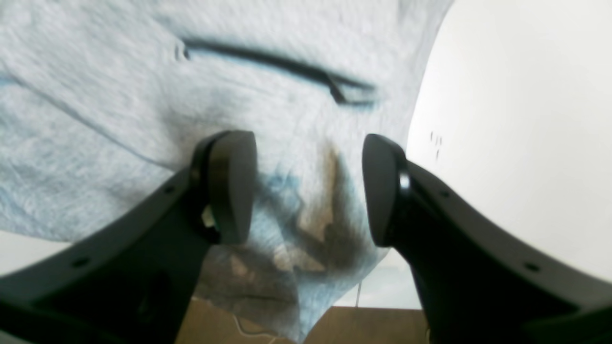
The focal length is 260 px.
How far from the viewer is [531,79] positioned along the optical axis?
168mm

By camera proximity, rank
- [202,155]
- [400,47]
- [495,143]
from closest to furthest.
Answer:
[202,155] → [400,47] → [495,143]

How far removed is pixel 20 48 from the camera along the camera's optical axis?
5.28 inches

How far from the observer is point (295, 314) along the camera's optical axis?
171 millimetres

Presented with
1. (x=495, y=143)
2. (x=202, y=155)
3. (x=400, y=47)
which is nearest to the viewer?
(x=202, y=155)

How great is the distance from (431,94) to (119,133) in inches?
7.37

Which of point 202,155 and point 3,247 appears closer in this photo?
point 202,155

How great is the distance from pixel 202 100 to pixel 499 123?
0.188 m

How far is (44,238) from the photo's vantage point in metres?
0.159

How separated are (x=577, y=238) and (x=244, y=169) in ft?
0.831

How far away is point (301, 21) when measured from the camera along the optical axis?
0.403 ft

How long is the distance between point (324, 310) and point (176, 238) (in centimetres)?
14.3

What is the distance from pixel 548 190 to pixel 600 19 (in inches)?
4.53

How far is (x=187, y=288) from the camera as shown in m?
0.081

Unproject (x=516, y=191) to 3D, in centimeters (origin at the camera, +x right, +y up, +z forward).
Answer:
(14.8, -1.4, 18.3)

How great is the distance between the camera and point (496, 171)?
179 mm

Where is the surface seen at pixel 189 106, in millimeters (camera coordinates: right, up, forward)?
(-65, 36, 145)

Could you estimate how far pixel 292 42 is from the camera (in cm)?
12.6

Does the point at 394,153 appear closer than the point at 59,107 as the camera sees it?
Yes

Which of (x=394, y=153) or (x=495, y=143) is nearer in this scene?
(x=394, y=153)

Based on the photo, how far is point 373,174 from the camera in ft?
0.335

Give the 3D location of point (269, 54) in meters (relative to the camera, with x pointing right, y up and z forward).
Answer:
(-0.018, 0.059, 0.132)

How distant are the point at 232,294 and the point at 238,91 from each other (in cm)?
12.5
